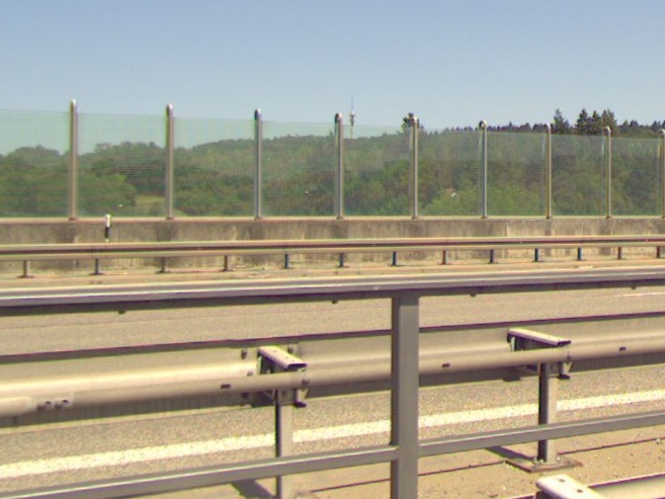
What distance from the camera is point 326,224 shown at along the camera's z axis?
24757 mm

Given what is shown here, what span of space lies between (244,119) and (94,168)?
3.43 meters

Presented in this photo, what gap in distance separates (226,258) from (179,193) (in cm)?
175

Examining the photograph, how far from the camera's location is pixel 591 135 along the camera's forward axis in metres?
27.6

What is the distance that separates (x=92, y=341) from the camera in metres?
11.2

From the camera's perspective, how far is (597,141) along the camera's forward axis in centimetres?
2750

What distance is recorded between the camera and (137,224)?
23.4m

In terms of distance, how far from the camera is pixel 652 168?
28.5m

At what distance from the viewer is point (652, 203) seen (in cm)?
2825

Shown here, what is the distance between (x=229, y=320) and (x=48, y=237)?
11.0m

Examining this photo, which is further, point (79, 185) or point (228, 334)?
point (79, 185)

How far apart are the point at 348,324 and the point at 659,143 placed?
19.1 metres

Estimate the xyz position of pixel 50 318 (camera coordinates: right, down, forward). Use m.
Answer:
(-3.43, 0.80, 13.56)

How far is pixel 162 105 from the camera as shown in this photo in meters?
23.5

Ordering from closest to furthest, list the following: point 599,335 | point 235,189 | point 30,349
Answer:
point 599,335 → point 30,349 → point 235,189

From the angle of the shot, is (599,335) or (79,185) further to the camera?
(79,185)

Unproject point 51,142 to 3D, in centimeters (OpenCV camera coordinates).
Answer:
(-586, -225, 2287)

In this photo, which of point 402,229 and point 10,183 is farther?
point 402,229

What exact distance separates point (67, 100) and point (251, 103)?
156 inches

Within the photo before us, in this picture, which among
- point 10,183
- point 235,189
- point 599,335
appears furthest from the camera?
point 235,189

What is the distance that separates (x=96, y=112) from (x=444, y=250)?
8.90 metres

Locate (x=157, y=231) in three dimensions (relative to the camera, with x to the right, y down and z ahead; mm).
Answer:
(-3782, -430, 23541)

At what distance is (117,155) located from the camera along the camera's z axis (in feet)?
76.3
